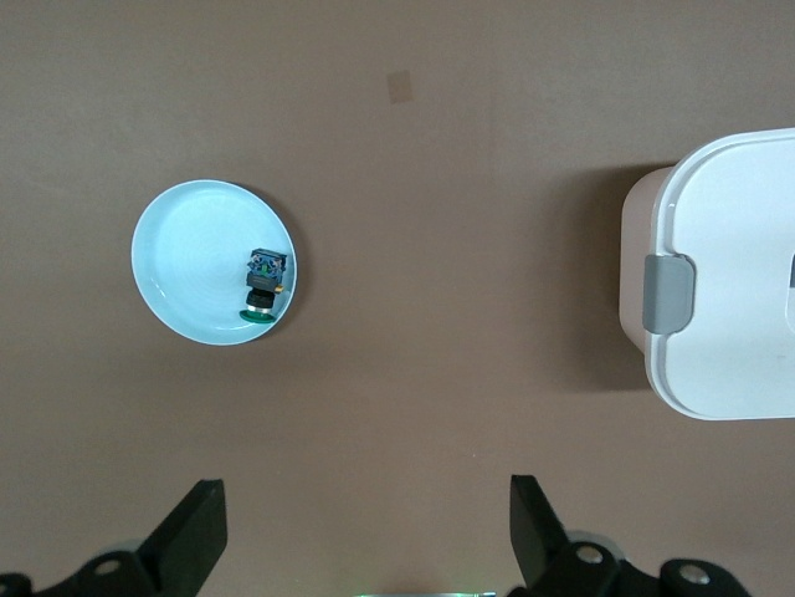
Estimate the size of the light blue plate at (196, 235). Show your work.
Physical span ~ 18.8 cm
Edges: (132, 263), (296, 263)
Span in pixels = 296 - 132 = 164 px
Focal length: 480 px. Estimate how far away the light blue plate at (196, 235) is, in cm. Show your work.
Depth = focal length * physical span / span in pixels = 480 * 18.8 / 164 = 55.0 cm
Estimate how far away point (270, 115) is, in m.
0.509
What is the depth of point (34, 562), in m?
0.666
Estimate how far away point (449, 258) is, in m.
0.537
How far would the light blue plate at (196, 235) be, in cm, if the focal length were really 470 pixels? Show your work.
Depth = focal length * physical span / span in pixels = 470 * 18.8 / 164 = 53.9 cm
